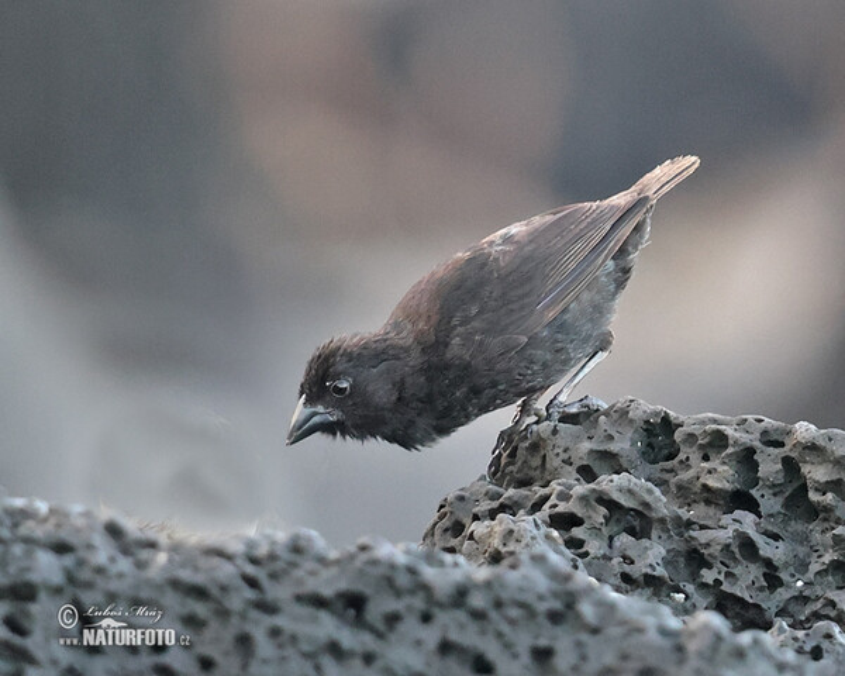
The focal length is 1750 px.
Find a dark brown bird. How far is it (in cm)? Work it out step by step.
Position in the image: (487, 326)
Opposite edges: (288, 441), (696, 165)
Span in the image = √((696 − 288)² + (441 − 165)²) = 493 px
Actual span ≈ 12.5 cm
Distance from the camera = focal length × actual span / span in the image = 1750 × 12.5 / 493 = 44.4 cm
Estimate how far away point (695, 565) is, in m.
0.34
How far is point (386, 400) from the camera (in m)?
0.43
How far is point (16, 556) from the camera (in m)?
0.26
